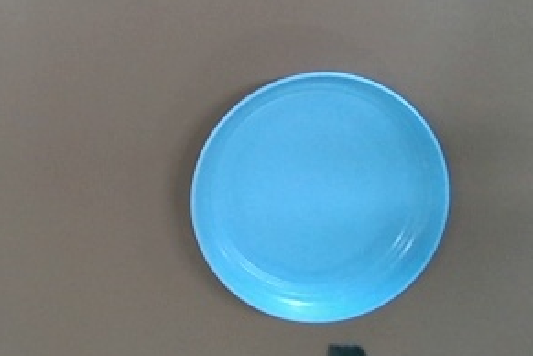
The estimated depth of the blue plate from the camera is 56.4 cm.
To fit around the blue plate, the fingers should spread 19.9 cm.
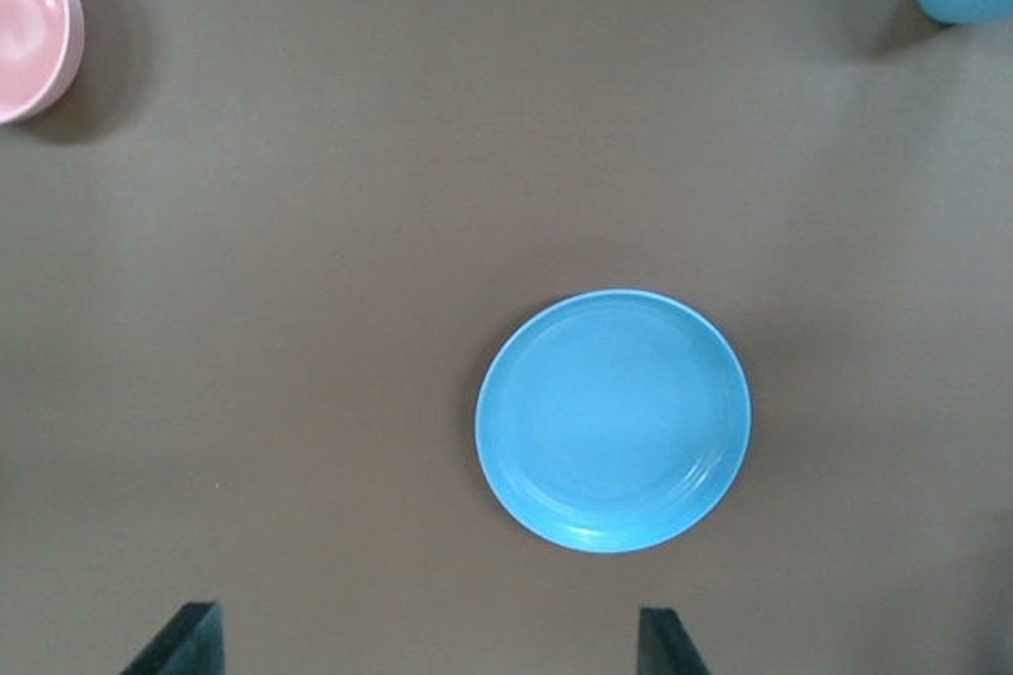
The estimated depth of the blue plate from the camera is 52.7 cm.
